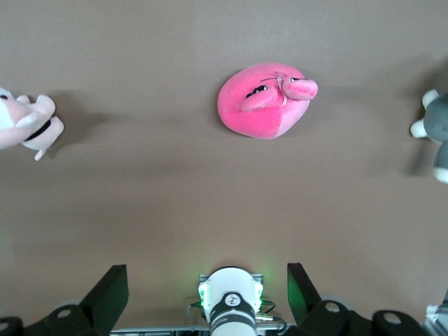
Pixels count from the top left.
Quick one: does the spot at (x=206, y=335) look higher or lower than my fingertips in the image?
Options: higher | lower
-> lower
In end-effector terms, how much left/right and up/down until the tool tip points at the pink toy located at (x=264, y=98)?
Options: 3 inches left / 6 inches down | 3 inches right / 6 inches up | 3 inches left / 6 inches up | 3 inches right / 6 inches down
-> 3 inches right / 6 inches up
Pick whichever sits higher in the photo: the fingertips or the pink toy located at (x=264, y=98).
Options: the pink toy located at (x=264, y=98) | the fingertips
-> the pink toy located at (x=264, y=98)
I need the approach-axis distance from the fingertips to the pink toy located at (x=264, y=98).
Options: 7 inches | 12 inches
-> 12 inches
